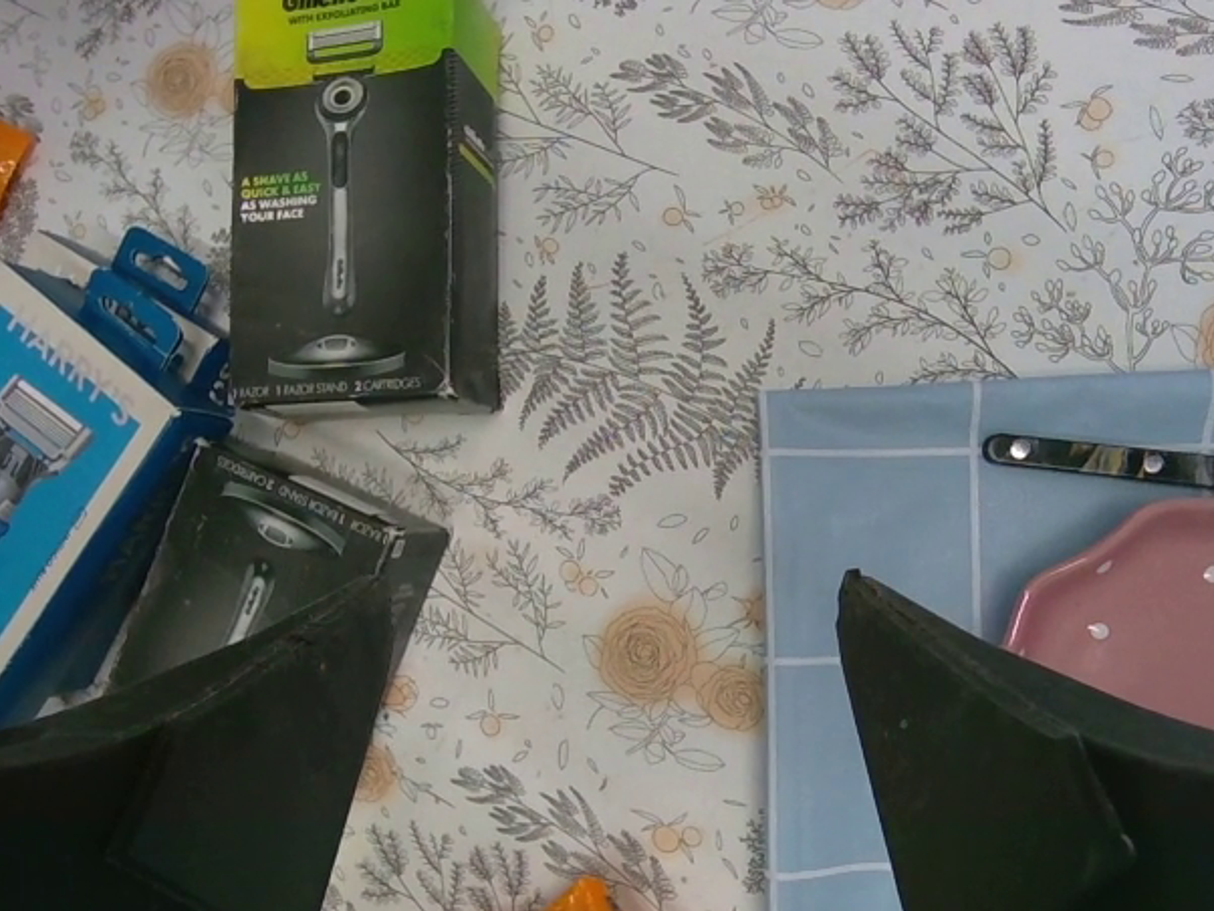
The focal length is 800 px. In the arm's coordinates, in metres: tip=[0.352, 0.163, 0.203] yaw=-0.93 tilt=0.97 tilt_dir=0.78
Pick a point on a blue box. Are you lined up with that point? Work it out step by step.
Blue box: pixel (85, 442)
Spot straight below the gripper: (705, 575)
Error right in the picture ≈ -0.241 m
Error up in the picture ≈ 0.052 m
Picture right, in the arm's axes = (cos(yaw), sin(yaw)) = (cos(-0.93), sin(-0.93)) = (0.598, -0.802)
Picture up, in the arm's axes = (-sin(yaw), cos(yaw)) = (0.802, 0.598)
Move = error right × picture right + error up × picture up = -0.241 × (0.598, -0.802) + 0.052 × (0.802, 0.598) = (-0.102, 0.224) m
Target = tip + move = (0.352, 0.163) + (-0.102, 0.224) = (0.250, 0.387) m
Length of the move = √((-0.102)² + 0.224²) = 0.246 m
Lined up (within 0.02 m)? 0.246 ≥ 0.02, so no
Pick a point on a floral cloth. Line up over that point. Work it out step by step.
Floral cloth: pixel (767, 192)
Spot straight below the gripper: (705, 575)
Error right in the picture ≈ 0.028 m
Error up in the picture ≈ 0.163 m
Picture right, in the arm's axes = (cos(yaw), sin(yaw)) = (cos(-0.93), sin(-0.93)) = (0.598, -0.802)
Picture up, in the arm's axes = (-sin(yaw), cos(yaw)) = (0.802, 0.598)
Move = error right × picture right + error up × picture up = 0.028 × (0.598, -0.802) + 0.163 × (0.802, 0.598) = (0.147, 0.075) m
Target = tip + move = (0.352, 0.163) + (0.147, 0.075) = (0.499, 0.238) m
Length of the move = √(0.147² + 0.075²) = 0.165 m
Lined up before moving (within 0.02 m)? 0.165 ≥ 0.02, so no
